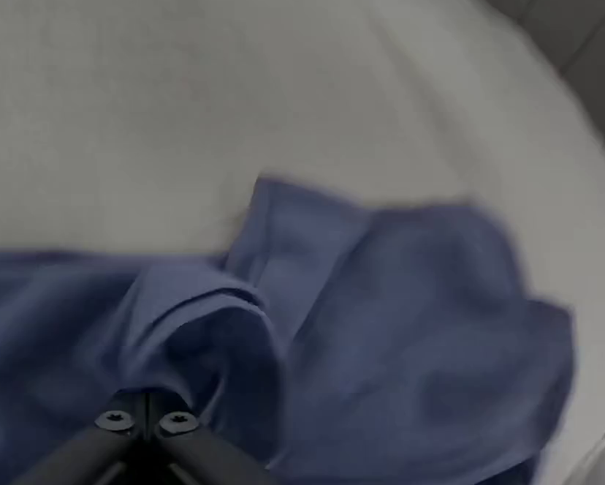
The nearer to the camera, of the point at x=484, y=289 and the point at x=51, y=236, is the point at x=51, y=236.
Seen from the camera, the point at x=261, y=126 lies at a depth of 25.4 centimeters.
The point at x=70, y=400 lies at roughly 11.8 centimeters from the camera.
The camera is separated from the point at x=88, y=379 by 12.4 centimeters.
The range from the camera to the point at x=514, y=97 is 58.7 centimeters.
The distance from the point at x=261, y=126 to the point at x=70, y=400 is 19.3 centimeters.
